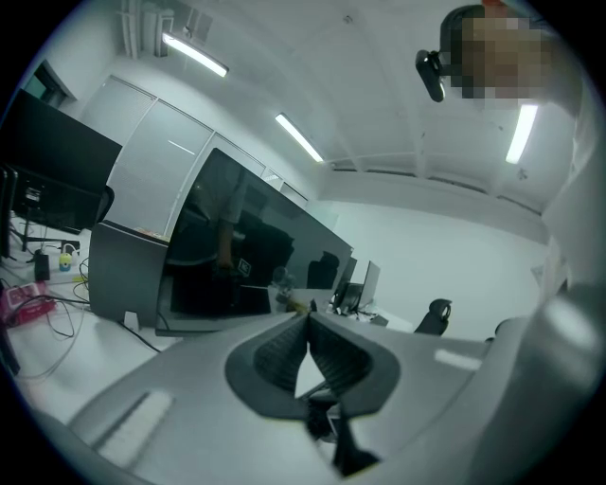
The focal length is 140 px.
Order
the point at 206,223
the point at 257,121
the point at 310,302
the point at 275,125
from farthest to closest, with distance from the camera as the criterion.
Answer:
1. the point at 275,125
2. the point at 257,121
3. the point at 310,302
4. the point at 206,223

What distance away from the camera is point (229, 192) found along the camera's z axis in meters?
0.23

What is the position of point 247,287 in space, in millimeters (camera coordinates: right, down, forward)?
(-134, 105, 308)

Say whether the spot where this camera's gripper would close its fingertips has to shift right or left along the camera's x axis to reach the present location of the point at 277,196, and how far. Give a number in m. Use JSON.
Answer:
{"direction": "left", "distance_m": 0.069}

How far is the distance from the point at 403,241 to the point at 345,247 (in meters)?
2.52

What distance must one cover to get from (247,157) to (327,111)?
1.79m

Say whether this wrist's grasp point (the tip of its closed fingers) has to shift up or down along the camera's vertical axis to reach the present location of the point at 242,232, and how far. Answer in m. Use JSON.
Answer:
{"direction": "up", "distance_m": 0.072}

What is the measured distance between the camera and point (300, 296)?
46.2cm

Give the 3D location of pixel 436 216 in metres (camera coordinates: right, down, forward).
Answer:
(2.553, -0.501, 2.174)

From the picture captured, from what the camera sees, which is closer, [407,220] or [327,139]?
[407,220]

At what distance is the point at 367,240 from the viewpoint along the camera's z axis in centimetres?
284.4

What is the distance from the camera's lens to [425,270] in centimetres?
206.6

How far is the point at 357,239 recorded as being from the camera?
2.98 m

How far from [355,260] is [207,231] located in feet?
4.73

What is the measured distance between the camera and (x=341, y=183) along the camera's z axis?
12.184 ft

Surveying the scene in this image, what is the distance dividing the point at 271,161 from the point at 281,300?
10.517 ft

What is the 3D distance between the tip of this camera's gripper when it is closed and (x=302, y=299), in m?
0.40

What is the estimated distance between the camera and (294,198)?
356.4 centimetres

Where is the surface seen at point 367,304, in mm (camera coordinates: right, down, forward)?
(607, 611, 1264)

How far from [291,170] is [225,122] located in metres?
1.77

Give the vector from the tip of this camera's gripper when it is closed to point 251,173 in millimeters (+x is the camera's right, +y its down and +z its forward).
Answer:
(-112, -184, 138)

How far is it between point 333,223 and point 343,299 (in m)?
2.52

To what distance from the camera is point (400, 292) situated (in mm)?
2205

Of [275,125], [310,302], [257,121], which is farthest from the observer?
[275,125]

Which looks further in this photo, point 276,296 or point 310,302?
point 310,302

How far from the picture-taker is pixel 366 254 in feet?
9.08

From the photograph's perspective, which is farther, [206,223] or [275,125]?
[275,125]
